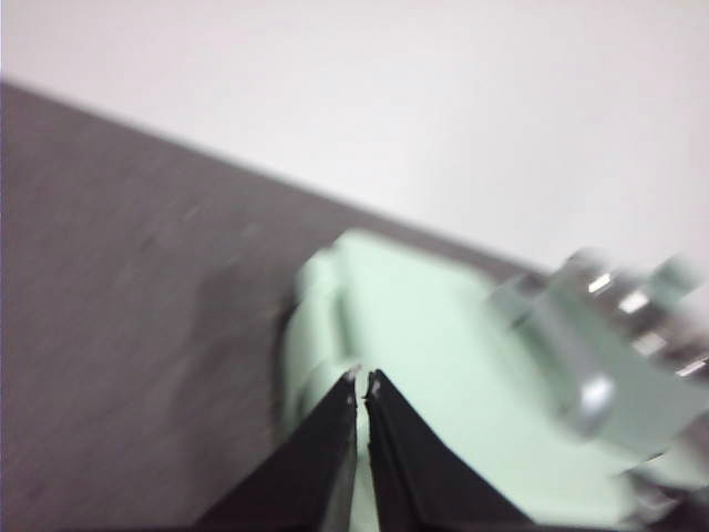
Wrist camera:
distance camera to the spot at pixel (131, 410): 0.304 metres
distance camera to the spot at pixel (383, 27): 0.650 metres
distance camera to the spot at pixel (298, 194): 0.726 metres
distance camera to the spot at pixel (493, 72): 0.700 metres
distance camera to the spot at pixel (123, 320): 0.364 metres
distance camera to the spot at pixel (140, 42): 0.613 metres
